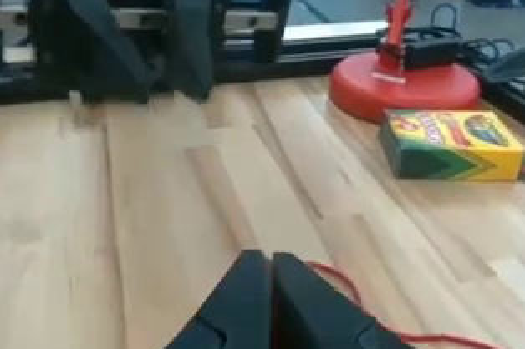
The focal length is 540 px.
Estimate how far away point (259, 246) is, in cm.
36.4
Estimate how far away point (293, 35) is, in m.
0.690
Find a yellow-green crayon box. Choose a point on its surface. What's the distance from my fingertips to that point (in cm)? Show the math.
Where the fingertips would meet: pixel (275, 272), depth ≈ 10.9 cm
Yellow-green crayon box: pixel (455, 146), depth ≈ 42.3 cm
Ahead = object depth - fingertip depth = 42.3 - 10.9 = 31.4 cm
Right of the fingertips ≈ 17.2 cm
Down from the fingertips ≈ -4.6 cm
Distance = √(ahead² + right² + down²) = √(31.4² + 17.2² + (-4.6)²) = 36.1 cm
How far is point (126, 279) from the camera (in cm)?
33.8
